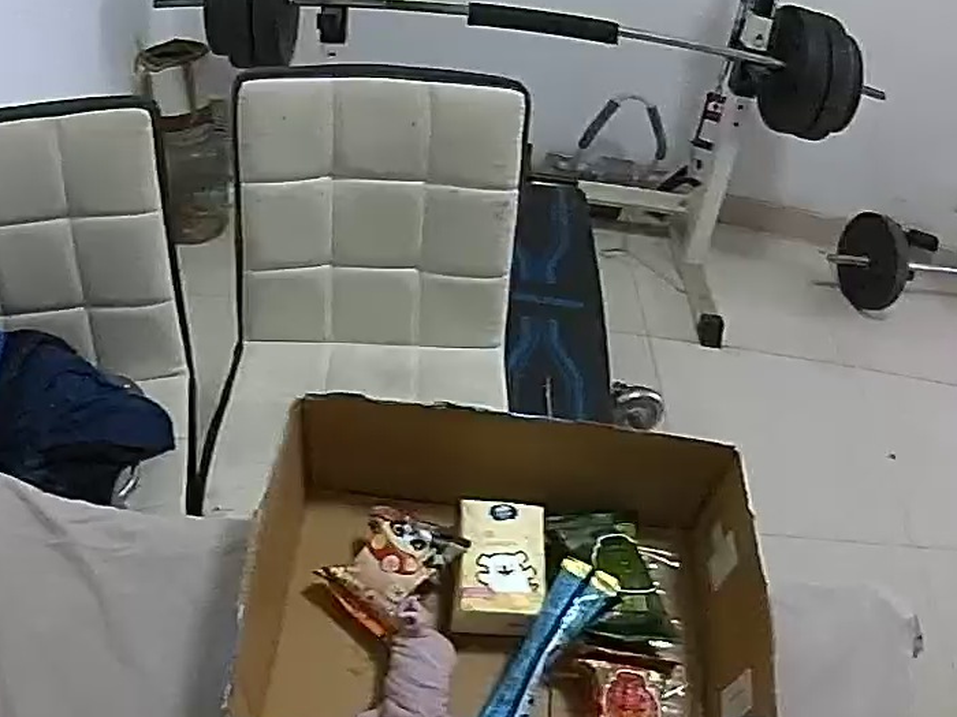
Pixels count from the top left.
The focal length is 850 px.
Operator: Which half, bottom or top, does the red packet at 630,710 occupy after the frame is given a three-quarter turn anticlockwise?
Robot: Bottom
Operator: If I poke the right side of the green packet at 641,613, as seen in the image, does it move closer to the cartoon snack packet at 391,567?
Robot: Yes
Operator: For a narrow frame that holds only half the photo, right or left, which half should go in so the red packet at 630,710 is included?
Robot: Right
